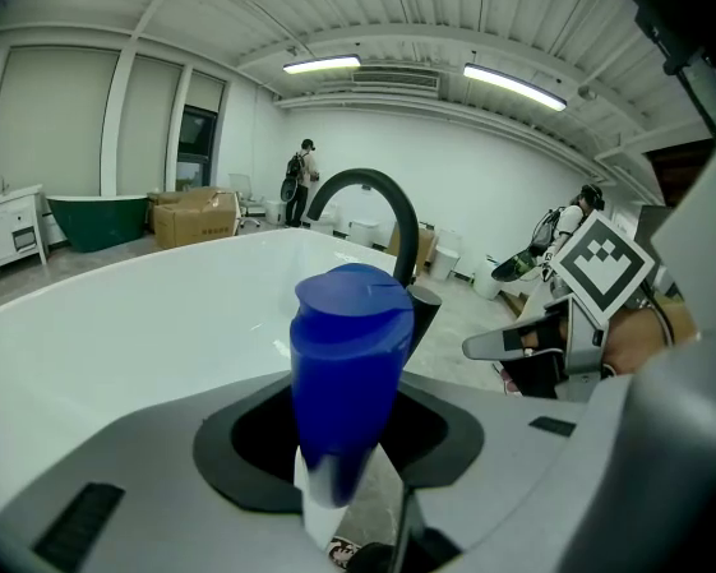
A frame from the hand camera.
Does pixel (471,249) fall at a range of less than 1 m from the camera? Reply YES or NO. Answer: NO
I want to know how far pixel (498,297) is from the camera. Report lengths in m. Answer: Pixel (498,297) sits 2.84 m from the camera.
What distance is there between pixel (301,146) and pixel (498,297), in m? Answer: From pixel (301,146) to pixel (498,297) it is 4.46 m.
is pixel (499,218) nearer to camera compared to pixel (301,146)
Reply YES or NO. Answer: YES
